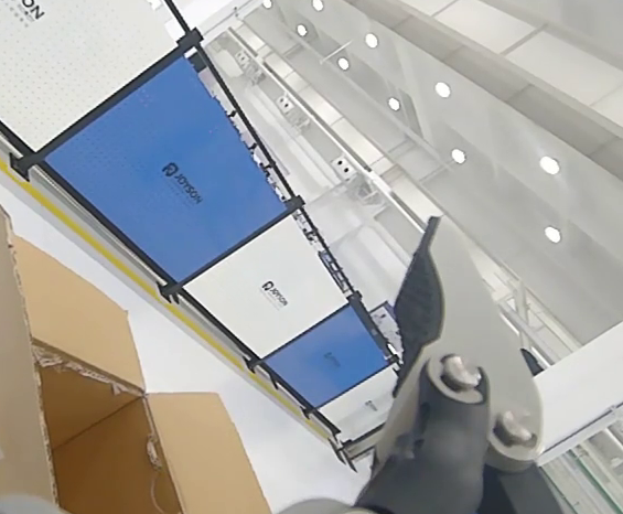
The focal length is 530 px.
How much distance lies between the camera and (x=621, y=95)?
8.110 meters

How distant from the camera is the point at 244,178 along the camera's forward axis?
328.5 centimetres

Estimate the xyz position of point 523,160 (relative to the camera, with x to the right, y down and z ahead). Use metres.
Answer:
(3.259, -1.546, 9.205)

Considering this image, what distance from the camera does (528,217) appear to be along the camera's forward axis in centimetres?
986.7

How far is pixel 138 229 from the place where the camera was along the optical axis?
318.3 cm

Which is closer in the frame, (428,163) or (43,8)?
(43,8)

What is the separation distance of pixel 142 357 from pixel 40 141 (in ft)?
4.190

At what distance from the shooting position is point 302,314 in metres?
4.621

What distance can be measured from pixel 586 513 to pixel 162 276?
8.854 m

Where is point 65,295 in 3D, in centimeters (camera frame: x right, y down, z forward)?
(-26.7, 4.6, 55.0)

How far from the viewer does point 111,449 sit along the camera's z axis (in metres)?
0.612

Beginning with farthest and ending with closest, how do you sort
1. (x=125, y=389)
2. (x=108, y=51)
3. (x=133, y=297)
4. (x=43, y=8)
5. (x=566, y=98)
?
(x=566, y=98)
(x=133, y=297)
(x=108, y=51)
(x=43, y=8)
(x=125, y=389)

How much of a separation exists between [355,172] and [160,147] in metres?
6.980

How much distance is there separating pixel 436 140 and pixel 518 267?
255.1cm

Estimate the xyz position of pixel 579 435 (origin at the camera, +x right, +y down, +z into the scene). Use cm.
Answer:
(321.5, 217.0, 759.4)

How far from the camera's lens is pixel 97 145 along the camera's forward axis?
2.643m

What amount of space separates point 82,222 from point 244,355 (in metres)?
2.219

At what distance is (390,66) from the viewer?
1000.2cm

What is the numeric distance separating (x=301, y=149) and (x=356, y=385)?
15.545 ft

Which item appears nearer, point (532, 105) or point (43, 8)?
point (43, 8)

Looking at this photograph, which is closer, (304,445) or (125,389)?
(125,389)

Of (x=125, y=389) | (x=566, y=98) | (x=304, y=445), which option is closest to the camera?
(x=125, y=389)

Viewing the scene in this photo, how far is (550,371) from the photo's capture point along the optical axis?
771.3cm
